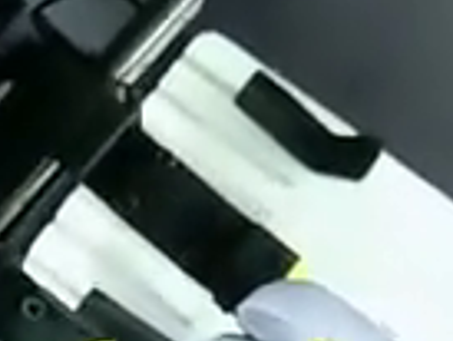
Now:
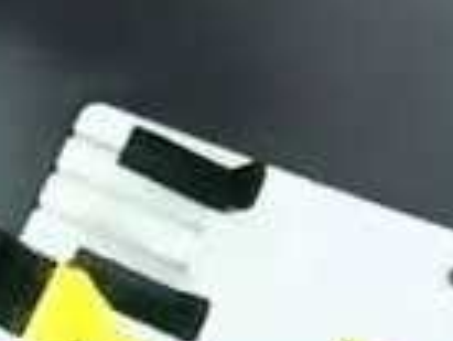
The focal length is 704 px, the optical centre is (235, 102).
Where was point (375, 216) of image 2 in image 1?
[449, 212]
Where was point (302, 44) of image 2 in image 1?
[417, 30]
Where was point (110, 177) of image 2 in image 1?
[213, 111]
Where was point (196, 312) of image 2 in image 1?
[282, 264]
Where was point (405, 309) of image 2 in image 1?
out of view
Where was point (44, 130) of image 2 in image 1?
hidden
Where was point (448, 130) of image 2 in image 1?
out of view
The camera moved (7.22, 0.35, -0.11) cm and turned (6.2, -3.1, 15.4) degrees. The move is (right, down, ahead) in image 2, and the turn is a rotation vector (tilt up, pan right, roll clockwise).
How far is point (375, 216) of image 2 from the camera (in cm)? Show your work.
In image 1: (449, 212)
Lens distortion: too large to triangulate
Estimated depth ≈ 31.6 cm
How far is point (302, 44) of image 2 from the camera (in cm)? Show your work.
In image 1: (417, 30)
Lens distortion: too large to triangulate
Estimated depth ≈ 35.8 cm
